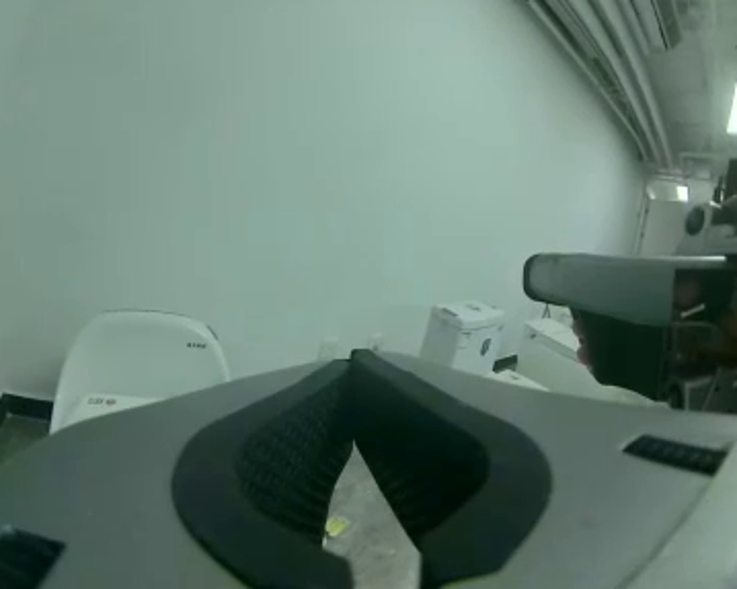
Pixel x=506, y=216 is how far from the camera?
Options: 527 centimetres | 354 centimetres | 238 centimetres | 160 centimetres
Answer:
160 centimetres
Give me the range from the camera to pixel x=462, y=66.
Options: 176 centimetres | 110 centimetres | 68 centimetres
Answer:
110 centimetres
Need depth of pixel x=72, y=42 from the camera.
Options: 58 centimetres | 21 centimetres | 29 centimetres | 41 centimetres
Answer:
41 centimetres
